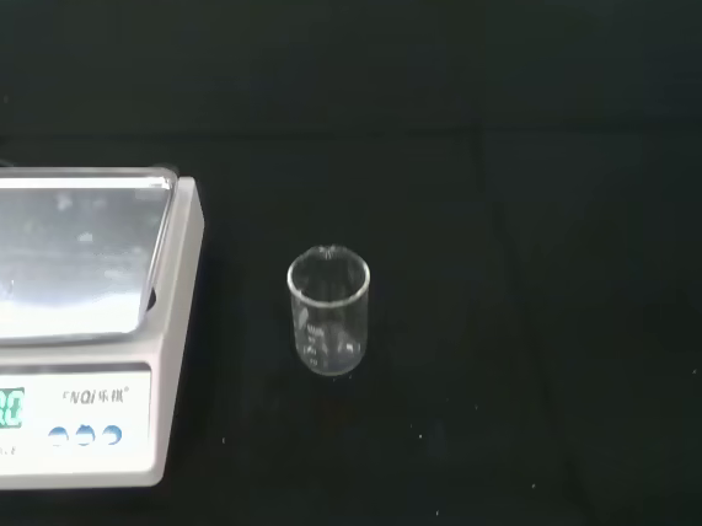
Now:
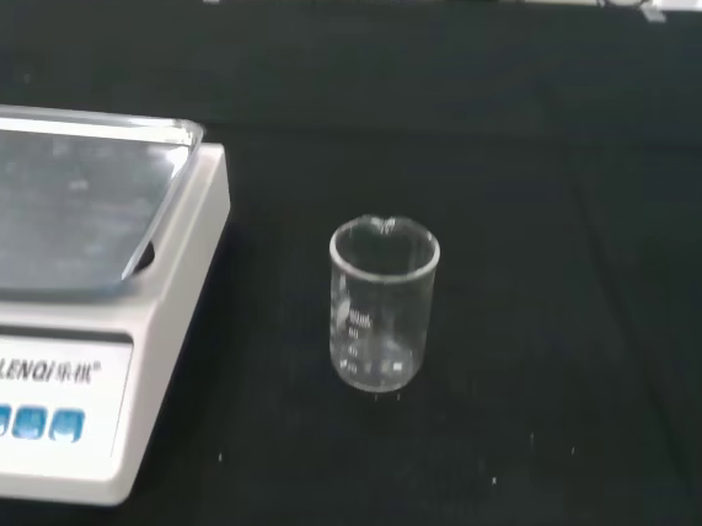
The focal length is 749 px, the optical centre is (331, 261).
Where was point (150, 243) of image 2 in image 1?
[152, 290]
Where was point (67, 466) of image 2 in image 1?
[116, 464]
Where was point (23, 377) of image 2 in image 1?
[74, 403]
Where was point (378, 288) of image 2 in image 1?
[325, 311]
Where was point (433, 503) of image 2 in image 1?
[378, 458]
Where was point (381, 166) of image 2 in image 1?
[326, 166]
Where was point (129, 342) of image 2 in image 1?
[148, 368]
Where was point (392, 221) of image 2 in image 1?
[333, 248]
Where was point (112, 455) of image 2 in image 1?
[147, 452]
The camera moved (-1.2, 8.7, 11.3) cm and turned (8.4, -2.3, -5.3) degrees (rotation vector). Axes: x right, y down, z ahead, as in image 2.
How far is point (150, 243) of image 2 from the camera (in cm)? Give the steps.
Match in image 1: (152, 290)
Lens distortion: small
Corrected for the turn = (152, 290) rotated by (-8.4, 2.3, 5.3) degrees = (174, 385)
Disparity in y = 385 − 243 = 142 px
Pixels from centre = 385 − 261 = 124 px
Depth = (focal length × move down − pixels from centre × move ahead) / disparity = (749 × 8.7 − 124 × 11.3) / 142 = (6516.3 − 1401.2) / 142 = 5115.1 / 142 = 36.0 cm
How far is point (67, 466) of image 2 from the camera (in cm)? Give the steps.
Match in image 1: (116, 464)
Lens distortion: small
Corrected for the turn = (116, 464) rotated by (-8.4, 2.3, 5.3) degrees = (115, 564)
Disparity in y = 564 − 466 = 98 px
Pixels from centre = 564 − 261 = 303 px
Depth = (focal length × move down − pixels from centre × move ahead) / disparity = (749 × 8.7 − 303 × 11.3) / 98 = (6516.3 − 3423.9) / 98 = 3092.4 / 98 = 31.6 cm
